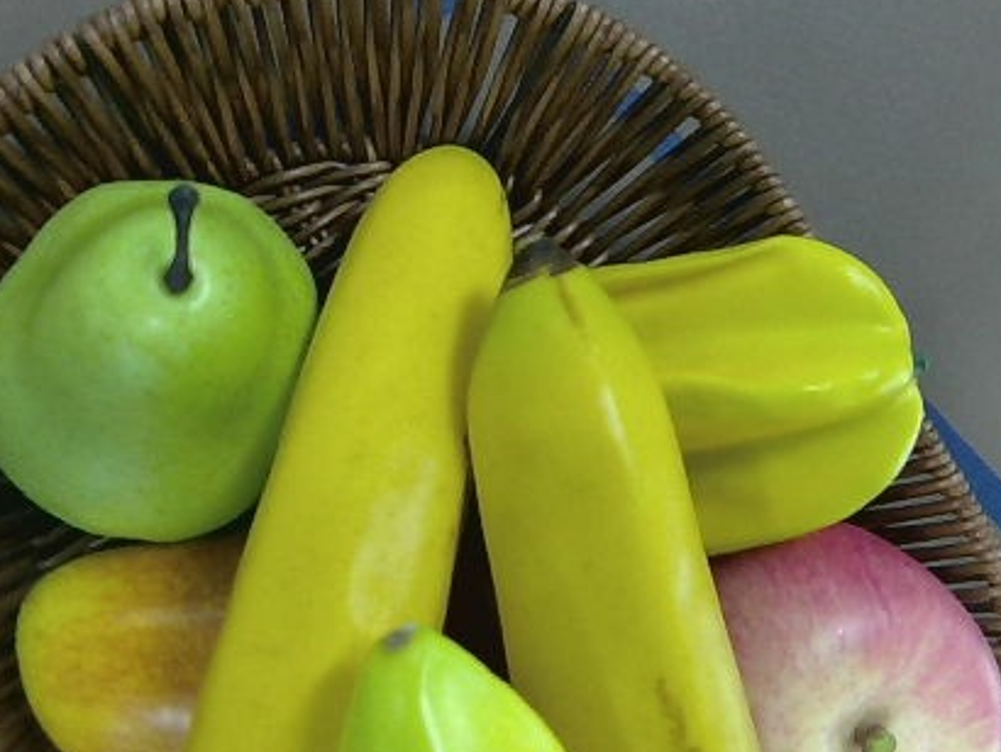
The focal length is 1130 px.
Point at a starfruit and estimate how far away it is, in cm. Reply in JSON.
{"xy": [784, 372], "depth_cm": 21.3}
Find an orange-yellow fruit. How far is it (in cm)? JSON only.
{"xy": [113, 653], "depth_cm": 21.1}
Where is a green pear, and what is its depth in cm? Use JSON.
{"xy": [137, 357], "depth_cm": 20.0}
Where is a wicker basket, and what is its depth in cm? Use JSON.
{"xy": [318, 30], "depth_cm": 26.0}
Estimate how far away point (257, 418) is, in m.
0.212
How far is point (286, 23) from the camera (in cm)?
25.7
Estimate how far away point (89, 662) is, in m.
0.211
